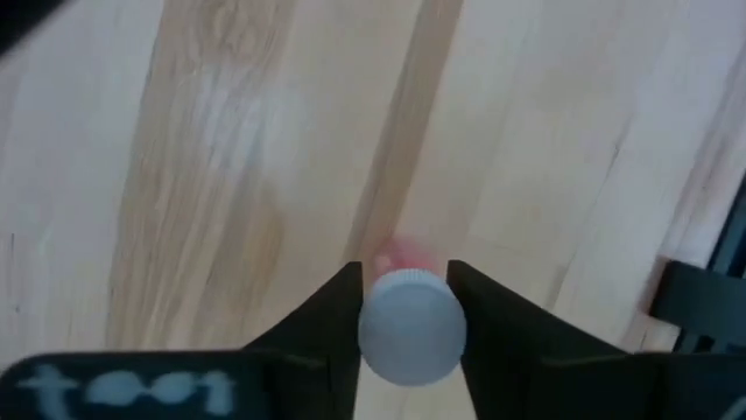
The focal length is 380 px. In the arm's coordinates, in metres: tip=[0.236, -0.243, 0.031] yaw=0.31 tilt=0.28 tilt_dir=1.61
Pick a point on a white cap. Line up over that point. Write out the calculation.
White cap: at (413, 321)
Going straight down, the gripper lands at: (411, 280)
Offset right in the image: about -0.003 m
Offset up in the image: about -0.002 m
Image right, in the arm's axes = (cos(yaw), sin(yaw)) = (cos(0.31), sin(0.31)) = (0.952, 0.305)
Image up, in the arm's axes = (-sin(yaw), cos(yaw)) = (-0.305, 0.952)
Move = offset right * image right + offset up * image up = -0.003 * (0.952, 0.305) + (-0.002) * (-0.305, 0.952) = (-0.002, -0.003) m
Target = tip + move = (0.236, -0.243) + (-0.002, -0.003) = (0.234, -0.246) m
Length of the move = sqrt((-0.002)^2 + (-0.003)^2) = 0.004 m
Lined up before moving (within 0.02 m)? 0.004 < 0.02, so yes
